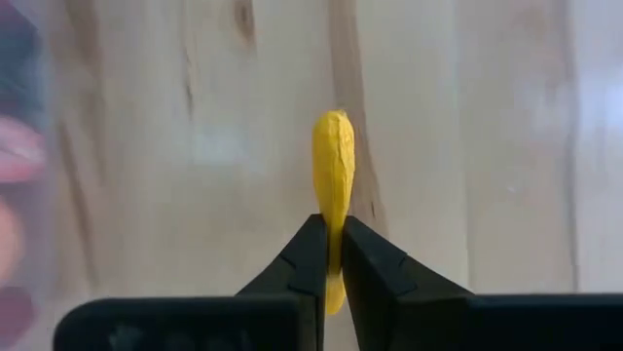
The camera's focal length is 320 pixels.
Operator: Give me the depth of the point at column 491, row 157. Use centimeters. Answer in JSON.
Robot: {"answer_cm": 14.7}
Operator: Compute the depth of the point at column 192, row 37 in camera coordinates. Use centimeters. Answer in JSON.
Robot: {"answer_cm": 13.2}
Operator: Need the farther of the point at column 561, row 285 and the point at column 119, row 51 from the camera. Answer in JSON.
Robot: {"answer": "point at column 561, row 285"}
Operator: What's the depth of the point at column 540, row 93 in this frame in centimeters? Answer in JSON.
Robot: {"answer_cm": 14.5}
Operator: what depth is the point at column 220, row 242 at
Use centimeters. Answer in JSON.
Robot: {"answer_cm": 14.2}
Operator: From this vantage point, how far off is the point at column 55, row 103 in centimeters? Answer in JSON.
Robot: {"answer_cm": 13.0}
